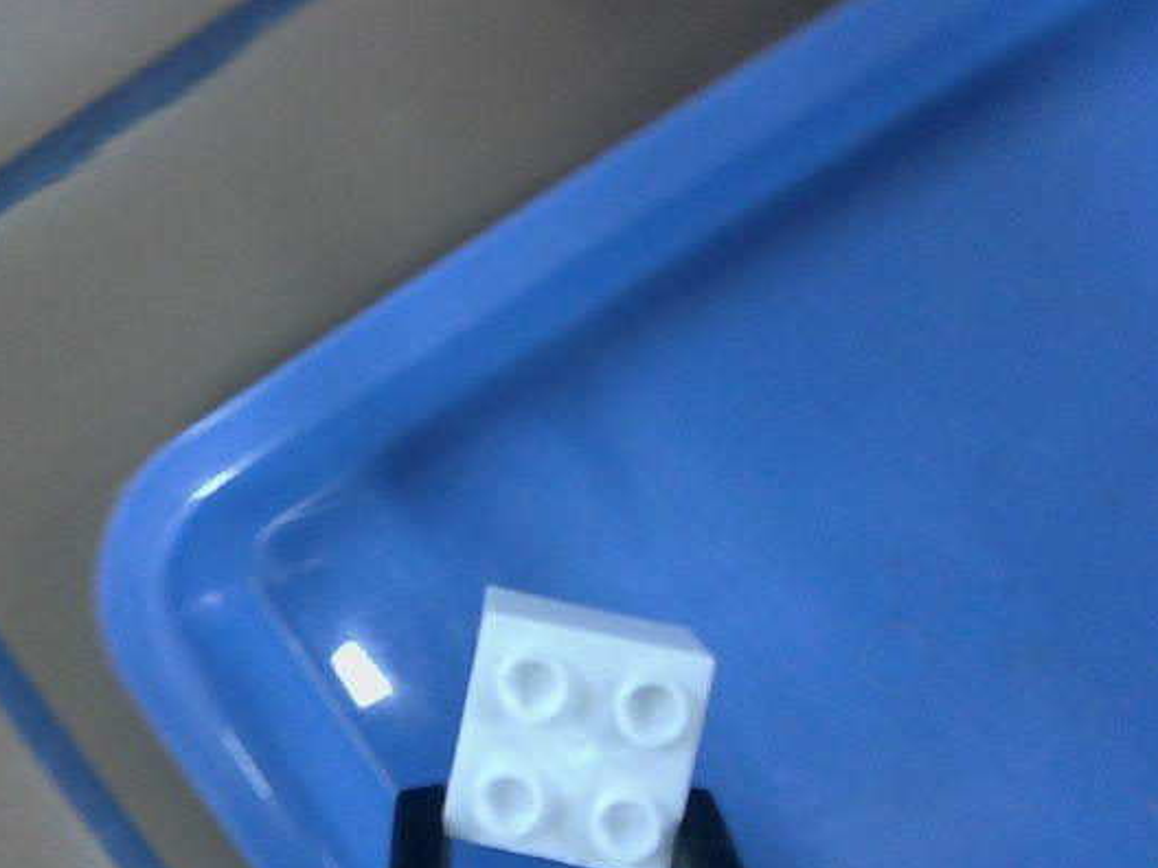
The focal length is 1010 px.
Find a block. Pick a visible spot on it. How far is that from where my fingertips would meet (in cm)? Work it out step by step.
Where the fingertips would meet: pixel (564, 838), depth ≈ 16.0 cm
Block: pixel (584, 700), depth ≈ 13.9 cm
Forward = object depth − fingertip depth = 13.9 − 16.0 = -2.1 cm
Right of the fingertips ≈ 0.1 cm
Down from the fingertips ≈ -2.7 cm
Distance = √(forward² + right² + down²) = √((-2.1)² + 0.1² + (-2.7)²) = 3.4 cm
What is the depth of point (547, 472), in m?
0.226
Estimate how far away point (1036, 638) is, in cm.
22.9
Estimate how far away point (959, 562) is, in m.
0.227
